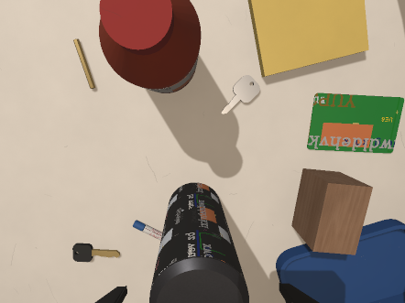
axial distance tip to the tray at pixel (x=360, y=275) - 14.8 centimeters.
hand-frame displacement to the block at pixel (x=331, y=211) - 10.9 centimeters right; 2.5 centimeters up; 8.0 centimeters forward.
the tray lateral offset from jaws - 17.5 centimeters right.
